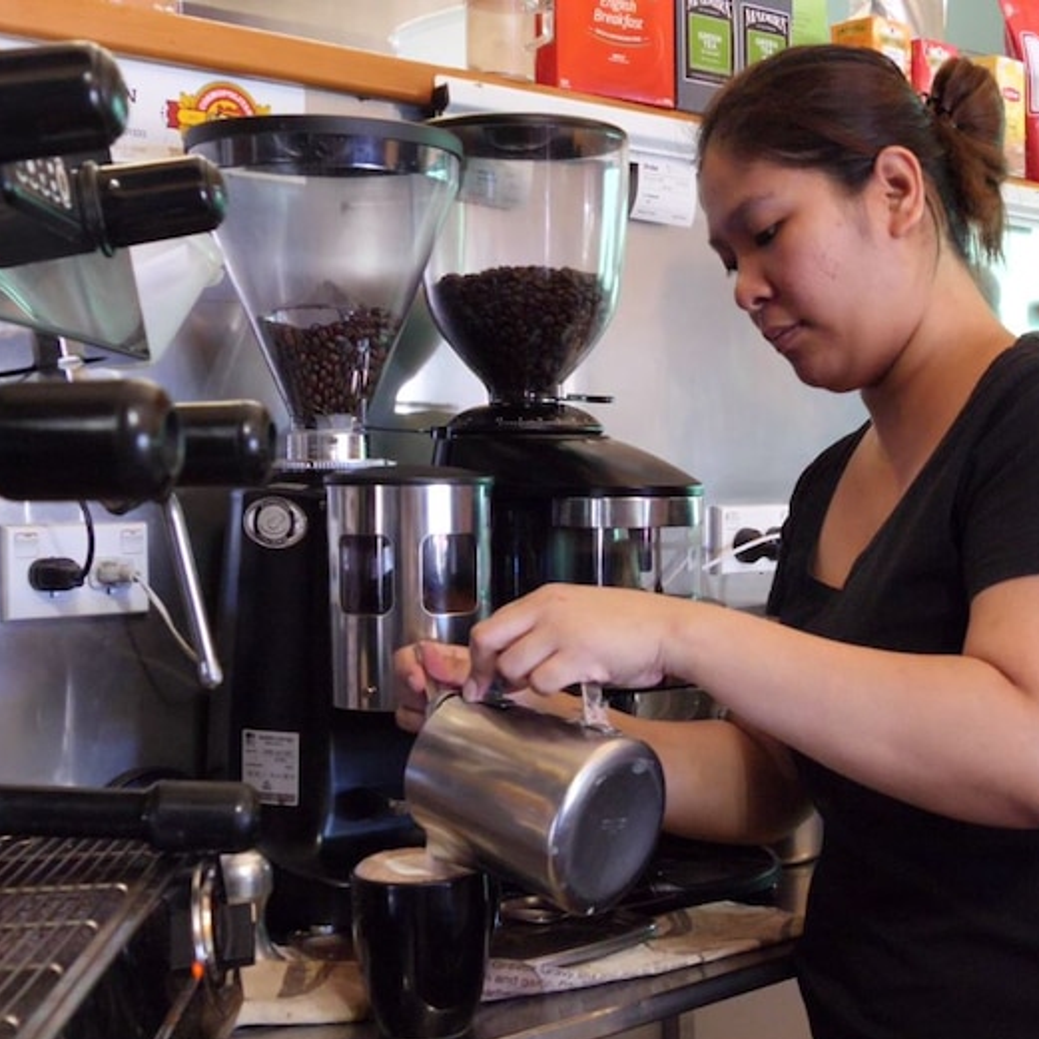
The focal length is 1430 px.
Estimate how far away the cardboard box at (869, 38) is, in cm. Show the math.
Edges: (831, 25), (911, 59)
Physical size ≈ 10.9 cm
Apparent size = √((911 − 831)² + (59 − 25)²) = 87 px
Distance = focal length × physical size ÷ apparent size = 1430 × 10.9 ÷ 87 = 179.2 cm
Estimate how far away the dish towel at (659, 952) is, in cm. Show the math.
Edges: (241, 994), (795, 934)
Physical size ≈ 38.6 cm
Apparent size = √((795 − 241)² + (994 − 934)²) = 557 px
Distance = focal length × physical size ÷ apparent size = 1430 × 38.6 ÷ 557 = 99.1 cm
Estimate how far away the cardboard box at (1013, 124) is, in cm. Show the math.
Edges: (987, 54), (1026, 177)
Physical size ≈ 18.1 cm
Apparent size = √((1026 − 987)² + (177 − 54)²) = 129 px
Distance = focal length × physical size ÷ apparent size = 1430 × 18.1 ÷ 129 = 200.6 cm
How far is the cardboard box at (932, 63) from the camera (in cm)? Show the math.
Edges: (926, 38), (926, 96)
Physical size ≈ 7.5 cm
Apparent size = 96 − 38 = 58 px
Distance = focal length × physical size ÷ apparent size = 1430 × 7.5 ÷ 58 = 184.9 cm
